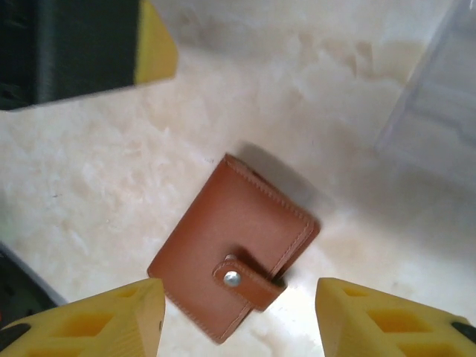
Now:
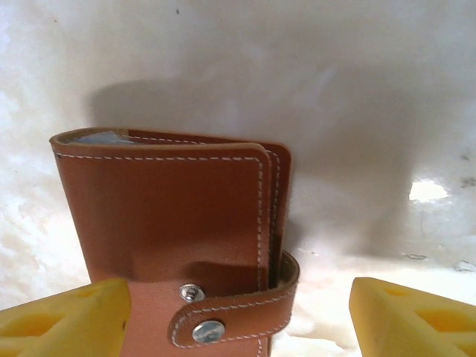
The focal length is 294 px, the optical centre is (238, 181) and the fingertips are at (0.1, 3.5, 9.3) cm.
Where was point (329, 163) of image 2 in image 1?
[333, 247]
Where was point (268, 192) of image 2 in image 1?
[302, 238]
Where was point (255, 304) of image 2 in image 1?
[259, 284]
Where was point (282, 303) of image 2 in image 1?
[270, 295]
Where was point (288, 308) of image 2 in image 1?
[270, 300]
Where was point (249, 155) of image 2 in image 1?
[306, 218]
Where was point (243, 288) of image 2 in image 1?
[259, 274]
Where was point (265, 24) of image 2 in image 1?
[344, 172]
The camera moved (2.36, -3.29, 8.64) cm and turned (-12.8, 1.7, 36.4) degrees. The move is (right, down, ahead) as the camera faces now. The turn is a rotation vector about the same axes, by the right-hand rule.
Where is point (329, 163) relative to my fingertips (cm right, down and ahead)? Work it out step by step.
In image 1: (333, 247)
Lens distortion: small
Corrected for the turn = (333, 247) rotated by (12.8, -1.7, -36.4) degrees = (324, 119)
Disparity in y = 119 - 163 = -44 px
Pixels from centre = 119 - 181 = -62 px
Depth = (focal length * move down - pixels from centre * move ahead) / disparity = (294 * (-3.29) - (-62) * 8.64) / (-44) = (-967.26 - (-535.68)) / (-44) = -431.58 / (-44) = 9.8 cm
Right of the camera = (x - centre x) * depth / focal length = (329 - 238) * 9.8 / 294 = 3.0 cm
Down from the camera = (y - centre y) * depth / focal length = (163 - 181) * 9.8 / 294 = -0.6 cm
From the fingertips = (right, down, depth) - fingertips = (3.0, -0.6, 9.8) - (0.1, 3.5, 9.3) = (2.9, -4.1, 0.5) cm
If I closed now, would that point be between the fingertips? no
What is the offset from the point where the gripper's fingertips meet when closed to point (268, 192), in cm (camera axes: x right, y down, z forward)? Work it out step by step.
In image 1: (302, 238)
Lens distortion: small
Corrected for the turn = (302, 238) rotated by (12.8, -1.7, -36.4) degrees = (294, 130)
Disparity in y = 130 - 192 = -62 px
Pixels from centre = 130 - 181 = -51 px
Depth = (focal length * move down - pixels from centre * move ahead) / disparity = (294 * (-3.29) - (-51) * 8.64) / (-62) = (-967.26 - (-440.64)) / (-62) = -526.62 / (-62) = 8.5 cm
Right of the camera = (x - centre x) * depth / focal length = (268 - 238) * 8.5 / 294 = 0.9 cm
Down from the camera = (y - centre y) * depth / focal length = (192 - 181) * 8.5 / 294 = 0.3 cm
From the fingertips = (right, down, depth) - fingertips = (0.9, 0.3, 8.5) - (0.1, 3.5, 9.3) = (0.8, -3.2, -0.8) cm
If I closed now, would that point be between the fingertips? no
